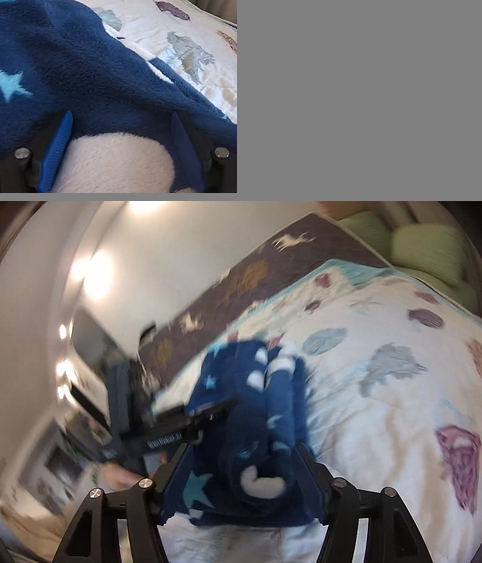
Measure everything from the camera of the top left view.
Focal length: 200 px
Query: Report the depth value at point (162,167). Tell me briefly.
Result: Point (162,167) appears at a camera distance of 10.6 cm.
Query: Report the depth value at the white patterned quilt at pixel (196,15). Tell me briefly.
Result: The white patterned quilt at pixel (196,15) appears at a camera distance of 55.1 cm.
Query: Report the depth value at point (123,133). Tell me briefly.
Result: Point (123,133) appears at a camera distance of 11.9 cm.
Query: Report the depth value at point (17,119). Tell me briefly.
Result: Point (17,119) appears at a camera distance of 11.3 cm.
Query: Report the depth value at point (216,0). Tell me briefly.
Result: Point (216,0) appears at a camera distance of 99.9 cm.
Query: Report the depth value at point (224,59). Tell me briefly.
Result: Point (224,59) appears at a camera distance of 35.0 cm.
